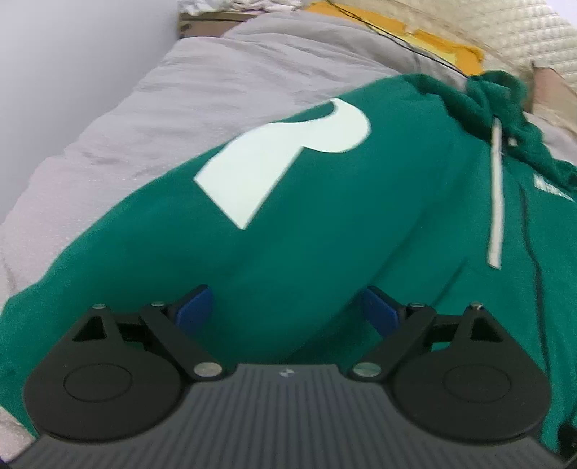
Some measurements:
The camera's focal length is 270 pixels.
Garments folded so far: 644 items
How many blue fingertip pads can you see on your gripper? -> I can see two blue fingertip pads.
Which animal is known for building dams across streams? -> Beavers are known for building dams across streams.
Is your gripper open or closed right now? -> My gripper is open, with a clear gap between its fingers.
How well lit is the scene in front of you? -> Bright and evenly lit
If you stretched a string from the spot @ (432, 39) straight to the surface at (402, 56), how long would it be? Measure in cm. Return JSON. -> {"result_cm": 38.6}
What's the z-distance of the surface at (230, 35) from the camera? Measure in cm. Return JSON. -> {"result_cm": 56.2}
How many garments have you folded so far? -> 644 items
